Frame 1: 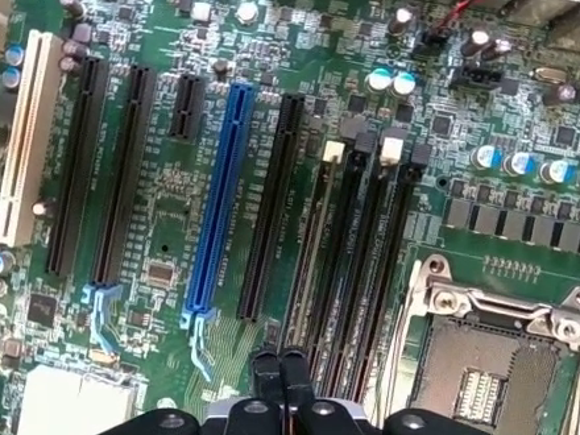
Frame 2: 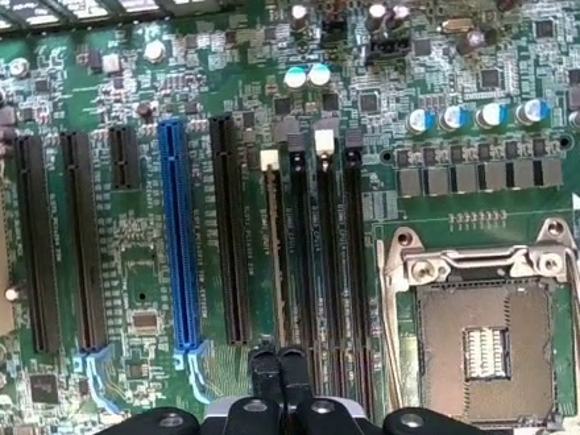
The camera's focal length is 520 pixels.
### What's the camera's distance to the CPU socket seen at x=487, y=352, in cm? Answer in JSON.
{"result_cm": 20.8}

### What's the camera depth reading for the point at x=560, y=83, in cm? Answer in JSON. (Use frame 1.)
{"result_cm": 20.6}

